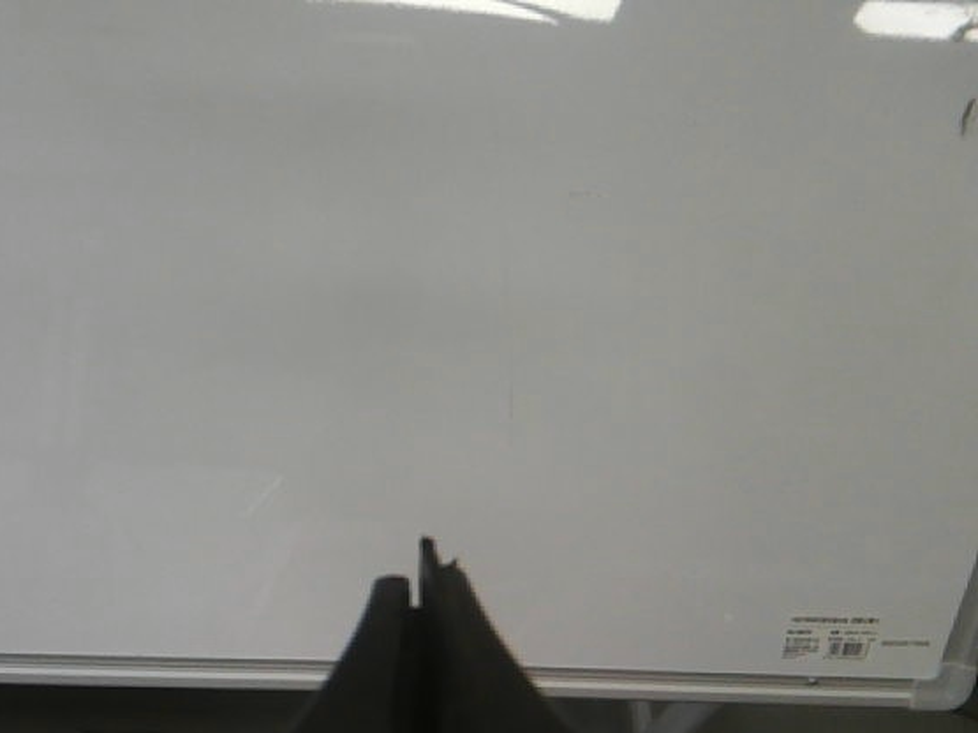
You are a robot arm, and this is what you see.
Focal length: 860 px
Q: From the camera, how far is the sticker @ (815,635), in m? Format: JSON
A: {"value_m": 0.433}
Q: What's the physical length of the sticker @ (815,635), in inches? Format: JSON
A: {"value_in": 1.9}
